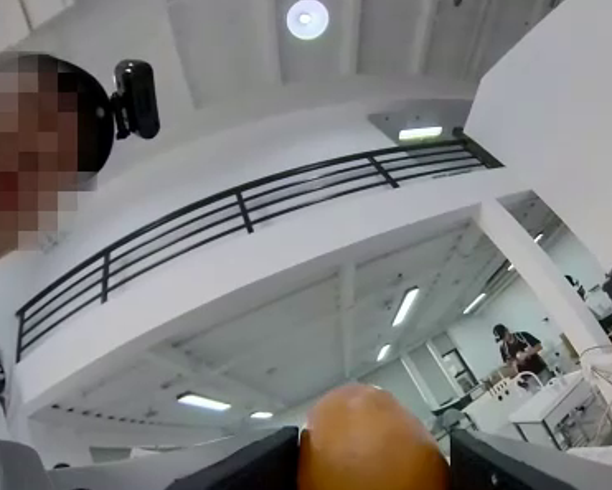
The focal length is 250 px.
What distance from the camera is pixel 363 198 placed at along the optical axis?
6.938 feet

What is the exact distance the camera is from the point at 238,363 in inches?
115.01

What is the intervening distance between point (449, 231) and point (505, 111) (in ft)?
5.17

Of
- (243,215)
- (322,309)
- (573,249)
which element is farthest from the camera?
(573,249)

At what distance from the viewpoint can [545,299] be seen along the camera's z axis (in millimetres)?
1464

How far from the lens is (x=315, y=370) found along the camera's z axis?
4.18m

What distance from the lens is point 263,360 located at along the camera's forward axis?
10.306 feet

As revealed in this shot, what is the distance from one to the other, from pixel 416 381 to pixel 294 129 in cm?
547.2

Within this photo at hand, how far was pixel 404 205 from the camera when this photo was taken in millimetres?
2037

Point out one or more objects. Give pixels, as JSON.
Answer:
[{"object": "orange food", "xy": [371, 459]}]

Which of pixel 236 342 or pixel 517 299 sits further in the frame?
pixel 517 299

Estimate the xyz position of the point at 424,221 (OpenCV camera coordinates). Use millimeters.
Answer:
(966, -226, 1947)

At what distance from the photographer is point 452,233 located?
275.8 cm

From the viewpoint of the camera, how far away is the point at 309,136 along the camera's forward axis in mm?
3359

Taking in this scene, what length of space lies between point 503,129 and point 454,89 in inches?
99.85

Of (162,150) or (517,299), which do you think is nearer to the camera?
(162,150)

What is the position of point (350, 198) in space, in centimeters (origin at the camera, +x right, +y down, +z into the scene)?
(41.1, -44.8, 240.2)

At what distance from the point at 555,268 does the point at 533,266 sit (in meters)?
0.21
